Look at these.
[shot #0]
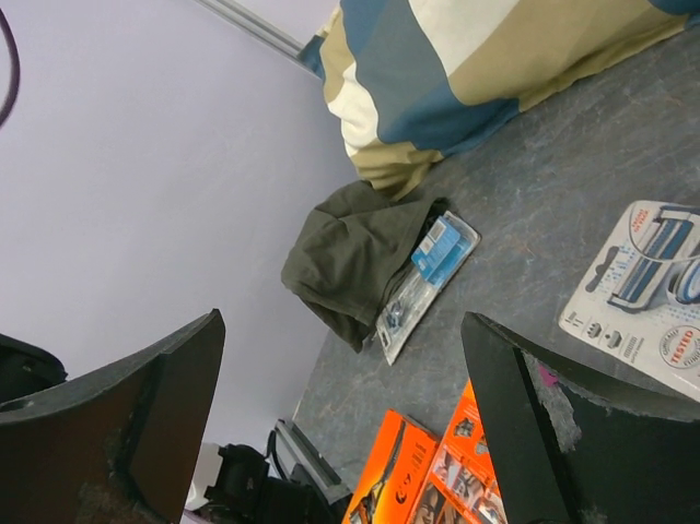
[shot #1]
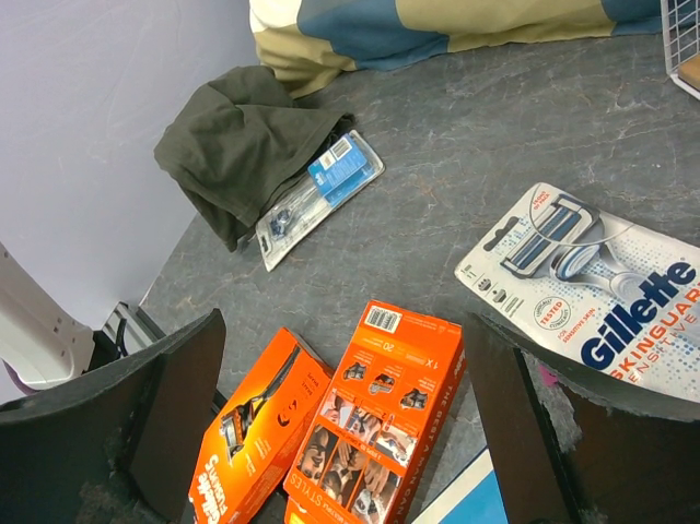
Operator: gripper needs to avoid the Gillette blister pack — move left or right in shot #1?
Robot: left
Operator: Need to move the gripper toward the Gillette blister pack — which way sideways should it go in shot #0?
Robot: right
